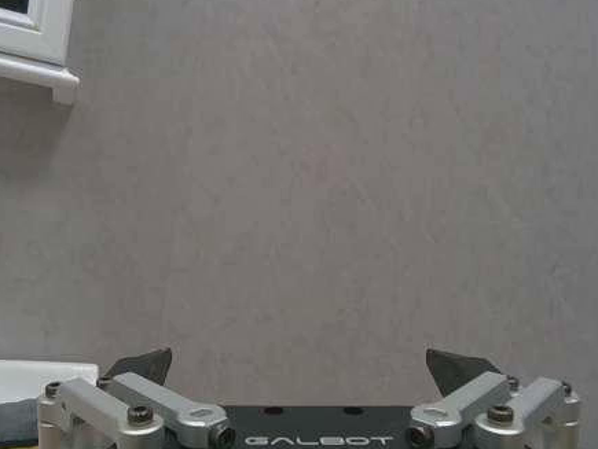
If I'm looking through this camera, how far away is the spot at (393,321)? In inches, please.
From the look of it, the spot at (393,321) is 38.8 in from the camera.
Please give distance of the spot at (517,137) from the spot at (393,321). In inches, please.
The segment joining the spot at (517,137) and the spot at (393,321) has a length of 18.1 in.
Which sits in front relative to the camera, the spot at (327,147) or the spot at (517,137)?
From the camera's viewpoint, the closer of the spot at (327,147) and the spot at (517,137) is the spot at (327,147).
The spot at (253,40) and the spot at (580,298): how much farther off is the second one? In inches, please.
The additional distance from the camera to the spot at (580,298), beyond the spot at (253,40), is 12.6 in.
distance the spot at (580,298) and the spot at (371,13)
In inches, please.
The direct distance between the spot at (580,298) and the spot at (371,13) works out to 29.8 in.
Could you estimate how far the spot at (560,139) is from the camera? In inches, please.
The depth at the spot at (560,139) is 45.5 in.
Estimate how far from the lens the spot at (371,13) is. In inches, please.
Looking through the camera, the spot at (371,13) is about 37.8 in away.
